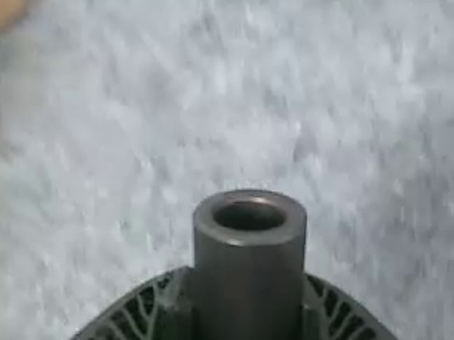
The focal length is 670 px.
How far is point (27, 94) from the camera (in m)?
0.275
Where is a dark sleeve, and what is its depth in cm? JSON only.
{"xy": [249, 294], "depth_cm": 11.3}
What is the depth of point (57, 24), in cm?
28.6
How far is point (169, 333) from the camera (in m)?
0.115
